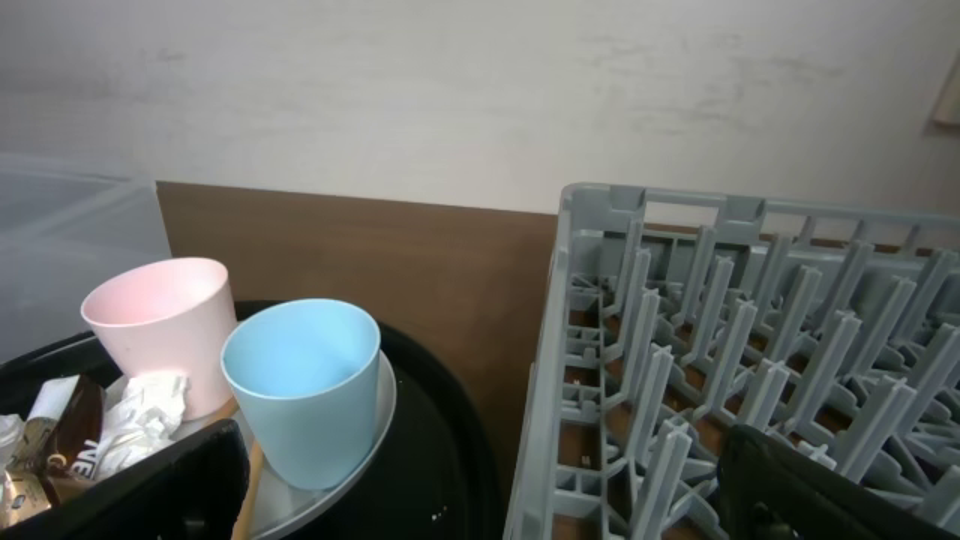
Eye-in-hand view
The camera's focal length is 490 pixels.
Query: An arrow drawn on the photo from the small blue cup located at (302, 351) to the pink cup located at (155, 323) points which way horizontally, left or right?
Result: left
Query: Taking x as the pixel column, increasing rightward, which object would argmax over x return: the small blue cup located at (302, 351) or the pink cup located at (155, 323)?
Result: the small blue cup
